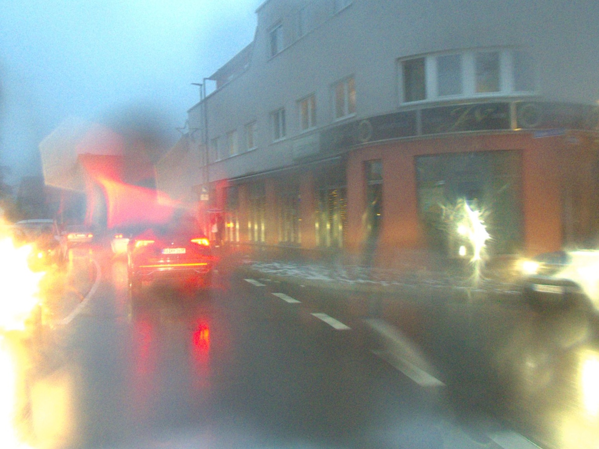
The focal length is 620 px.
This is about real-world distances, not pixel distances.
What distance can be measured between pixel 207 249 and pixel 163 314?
5.20 feet

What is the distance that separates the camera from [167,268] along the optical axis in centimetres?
1290

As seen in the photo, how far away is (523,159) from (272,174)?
40.2ft

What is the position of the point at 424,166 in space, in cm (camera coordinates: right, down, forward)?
(386, -173, 1949)

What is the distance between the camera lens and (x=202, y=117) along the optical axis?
38.6 m

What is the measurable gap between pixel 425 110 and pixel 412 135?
774 mm

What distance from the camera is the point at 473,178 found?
1823 cm

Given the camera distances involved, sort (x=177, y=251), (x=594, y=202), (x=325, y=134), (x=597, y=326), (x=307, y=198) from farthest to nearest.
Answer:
(x=307, y=198) > (x=325, y=134) > (x=594, y=202) > (x=177, y=251) > (x=597, y=326)

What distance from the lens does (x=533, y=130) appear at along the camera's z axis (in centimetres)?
1566

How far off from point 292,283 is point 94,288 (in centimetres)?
461

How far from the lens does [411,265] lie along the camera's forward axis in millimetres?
18915

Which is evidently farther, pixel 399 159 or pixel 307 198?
pixel 307 198

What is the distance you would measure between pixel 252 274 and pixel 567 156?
8.44 metres

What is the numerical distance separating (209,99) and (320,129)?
1556cm

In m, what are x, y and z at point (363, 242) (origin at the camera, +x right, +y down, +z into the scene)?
(2.10, 0.56, 20.43)

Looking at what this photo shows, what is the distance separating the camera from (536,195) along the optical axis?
59.0 feet

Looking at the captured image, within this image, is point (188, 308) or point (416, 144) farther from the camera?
point (416, 144)

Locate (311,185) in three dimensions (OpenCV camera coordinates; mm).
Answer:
(466, -1429, 23956)

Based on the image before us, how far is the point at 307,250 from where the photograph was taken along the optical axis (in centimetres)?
2458

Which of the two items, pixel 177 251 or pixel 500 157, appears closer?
pixel 177 251

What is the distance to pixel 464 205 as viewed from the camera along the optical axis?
18265mm

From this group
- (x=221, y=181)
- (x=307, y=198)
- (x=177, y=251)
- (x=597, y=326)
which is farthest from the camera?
(x=221, y=181)

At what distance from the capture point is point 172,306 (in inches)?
512
